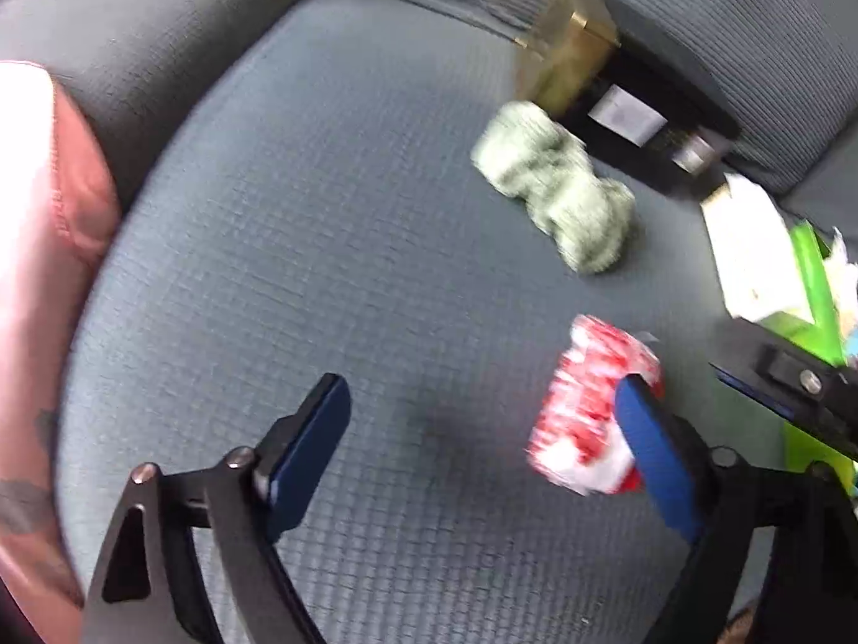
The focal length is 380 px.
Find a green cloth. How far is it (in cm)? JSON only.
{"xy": [529, 157], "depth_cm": 18.7}
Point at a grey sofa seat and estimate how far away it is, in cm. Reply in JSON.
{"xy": [318, 222], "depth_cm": 15.4}
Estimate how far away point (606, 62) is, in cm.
18.8
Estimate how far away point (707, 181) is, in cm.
33.9
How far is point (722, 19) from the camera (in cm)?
23.7
